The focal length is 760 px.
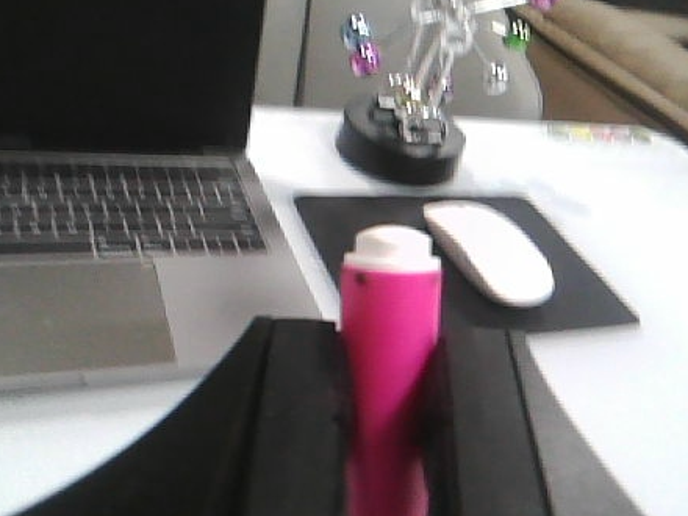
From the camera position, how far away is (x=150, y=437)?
3.43 inches

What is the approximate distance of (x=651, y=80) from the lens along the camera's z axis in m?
1.328

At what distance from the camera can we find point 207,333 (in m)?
0.410

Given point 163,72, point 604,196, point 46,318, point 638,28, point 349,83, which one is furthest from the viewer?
point 638,28

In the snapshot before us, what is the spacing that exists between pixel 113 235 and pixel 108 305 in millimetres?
62

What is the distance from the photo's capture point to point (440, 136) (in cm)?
61.9

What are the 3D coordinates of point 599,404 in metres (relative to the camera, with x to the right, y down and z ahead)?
(0.151, 0.086, 0.451)

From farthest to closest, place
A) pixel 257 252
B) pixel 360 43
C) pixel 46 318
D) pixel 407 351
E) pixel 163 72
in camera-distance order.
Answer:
pixel 360 43
pixel 163 72
pixel 257 252
pixel 46 318
pixel 407 351

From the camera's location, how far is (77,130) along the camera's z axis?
51.8 cm

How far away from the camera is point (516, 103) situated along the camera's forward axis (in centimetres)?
81.5

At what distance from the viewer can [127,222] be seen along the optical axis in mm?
470

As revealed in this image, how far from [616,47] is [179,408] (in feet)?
4.842

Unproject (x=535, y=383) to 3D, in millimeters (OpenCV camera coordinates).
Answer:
(25, 17, 102)

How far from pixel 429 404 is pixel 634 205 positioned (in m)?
0.625

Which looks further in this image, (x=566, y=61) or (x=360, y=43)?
(x=566, y=61)

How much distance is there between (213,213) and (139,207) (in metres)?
0.045

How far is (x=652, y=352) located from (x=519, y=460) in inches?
18.08

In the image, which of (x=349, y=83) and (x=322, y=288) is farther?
(x=349, y=83)

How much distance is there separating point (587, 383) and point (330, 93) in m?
0.494

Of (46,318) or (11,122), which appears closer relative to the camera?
(46,318)

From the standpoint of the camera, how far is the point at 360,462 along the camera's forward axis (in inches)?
4.41

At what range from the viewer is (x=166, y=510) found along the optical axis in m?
0.075

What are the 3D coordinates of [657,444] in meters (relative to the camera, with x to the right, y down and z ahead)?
(0.178, 0.106, 0.434)
